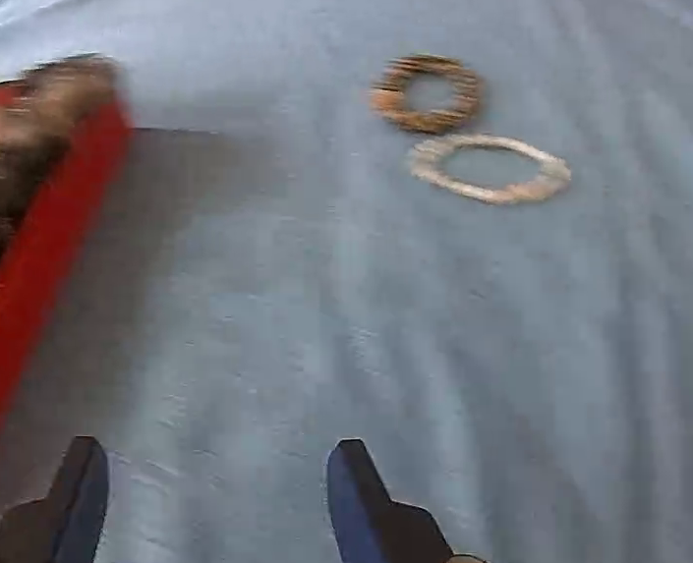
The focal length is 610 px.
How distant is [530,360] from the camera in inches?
8.73

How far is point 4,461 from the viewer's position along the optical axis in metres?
0.190

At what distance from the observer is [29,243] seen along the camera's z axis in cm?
21.4

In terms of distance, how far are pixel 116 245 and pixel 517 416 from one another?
0.185 metres

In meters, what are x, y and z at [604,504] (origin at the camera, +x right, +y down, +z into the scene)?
(0.092, 0.074, 0.185)

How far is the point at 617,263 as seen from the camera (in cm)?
24.9

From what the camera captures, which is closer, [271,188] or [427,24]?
[271,188]

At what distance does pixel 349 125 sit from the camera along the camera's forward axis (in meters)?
0.304

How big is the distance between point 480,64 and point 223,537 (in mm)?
288

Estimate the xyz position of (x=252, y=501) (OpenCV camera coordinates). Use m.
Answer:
(-0.029, 0.072, 0.187)

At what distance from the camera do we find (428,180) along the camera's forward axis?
280 millimetres

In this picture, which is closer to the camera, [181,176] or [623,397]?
[623,397]

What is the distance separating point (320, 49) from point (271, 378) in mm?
221

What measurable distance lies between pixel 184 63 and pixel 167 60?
14mm

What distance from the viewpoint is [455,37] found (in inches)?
13.96

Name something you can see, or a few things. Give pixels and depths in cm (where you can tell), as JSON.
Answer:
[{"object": "red tray", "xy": [39, 276], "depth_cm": 22.3}, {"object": "brown bracelet", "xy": [430, 91]}, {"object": "pale bracelet", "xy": [487, 170]}]

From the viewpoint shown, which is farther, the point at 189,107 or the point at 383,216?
the point at 189,107

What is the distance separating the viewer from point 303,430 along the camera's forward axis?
20.4 cm
